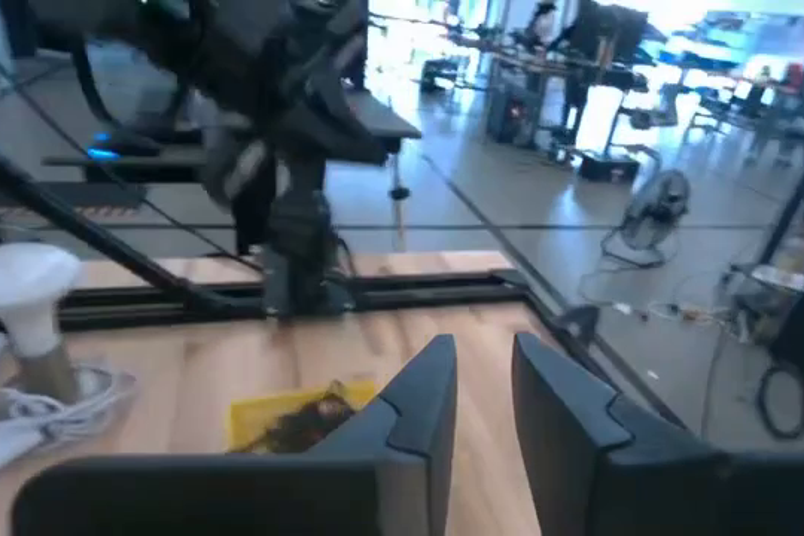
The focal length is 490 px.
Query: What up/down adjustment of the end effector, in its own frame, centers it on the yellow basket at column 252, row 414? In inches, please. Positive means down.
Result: 9.8
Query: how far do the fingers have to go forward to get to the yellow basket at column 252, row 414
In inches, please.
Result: 12.1
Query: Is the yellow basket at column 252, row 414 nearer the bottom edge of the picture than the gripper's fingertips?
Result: yes
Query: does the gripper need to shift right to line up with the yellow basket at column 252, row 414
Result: no
